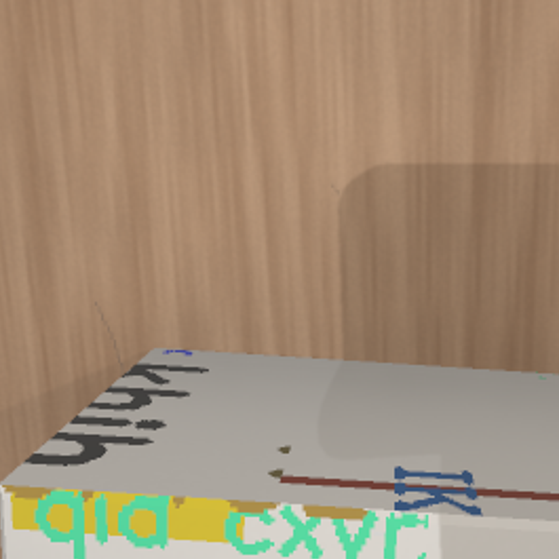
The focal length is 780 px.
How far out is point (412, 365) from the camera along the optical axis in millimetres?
127

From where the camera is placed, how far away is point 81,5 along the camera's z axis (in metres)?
0.127

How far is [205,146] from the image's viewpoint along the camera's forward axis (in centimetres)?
12.8

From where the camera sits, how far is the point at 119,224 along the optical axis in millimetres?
132

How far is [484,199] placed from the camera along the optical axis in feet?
0.403

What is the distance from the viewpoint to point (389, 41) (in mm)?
121

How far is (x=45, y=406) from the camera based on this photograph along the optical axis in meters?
0.139
